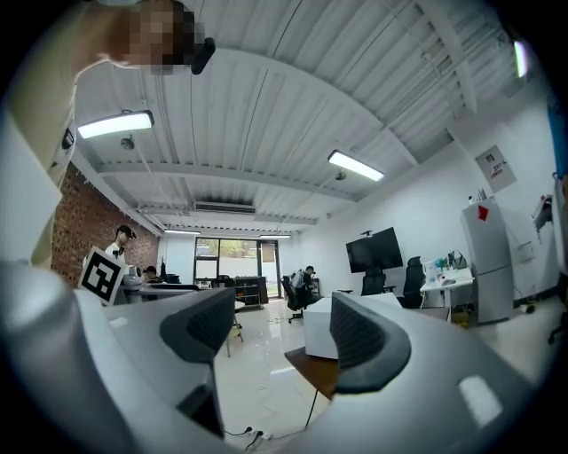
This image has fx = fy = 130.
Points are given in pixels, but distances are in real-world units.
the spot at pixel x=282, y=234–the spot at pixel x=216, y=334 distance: 511 centimetres
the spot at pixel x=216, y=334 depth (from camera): 6 centimetres
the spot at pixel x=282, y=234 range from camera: 515 centimetres
